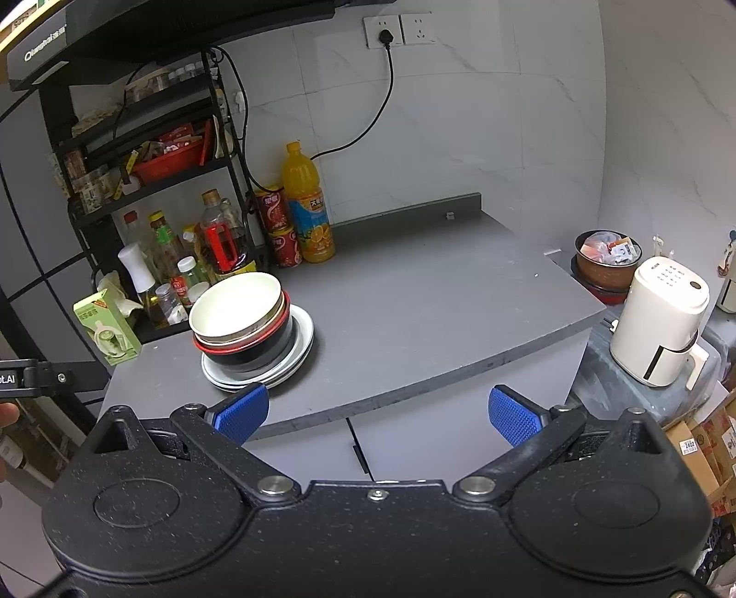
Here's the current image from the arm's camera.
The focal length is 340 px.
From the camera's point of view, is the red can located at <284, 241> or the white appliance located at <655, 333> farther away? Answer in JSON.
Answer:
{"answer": "red can"}
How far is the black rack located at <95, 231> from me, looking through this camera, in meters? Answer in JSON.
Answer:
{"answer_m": 0.604}
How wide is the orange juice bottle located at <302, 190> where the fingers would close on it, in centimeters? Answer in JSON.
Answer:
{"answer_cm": 7.8}
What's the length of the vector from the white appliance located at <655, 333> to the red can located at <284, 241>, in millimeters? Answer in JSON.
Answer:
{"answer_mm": 844}
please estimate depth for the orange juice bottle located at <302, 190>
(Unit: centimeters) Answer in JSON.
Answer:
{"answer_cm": 69.2}
